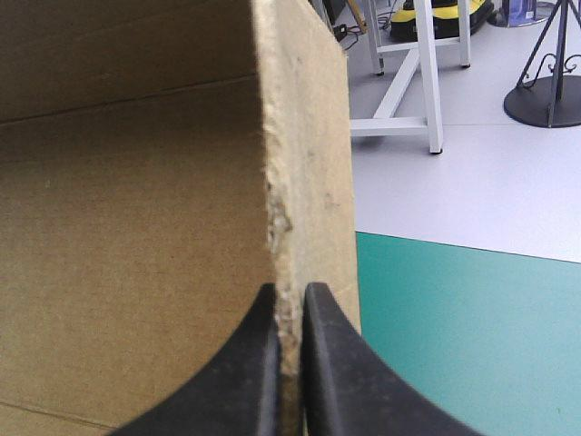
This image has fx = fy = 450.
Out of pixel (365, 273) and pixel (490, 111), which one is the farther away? pixel (490, 111)
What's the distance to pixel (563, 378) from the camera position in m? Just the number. 0.50
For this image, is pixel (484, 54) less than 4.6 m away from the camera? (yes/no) yes
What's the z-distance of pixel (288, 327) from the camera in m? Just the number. 0.09
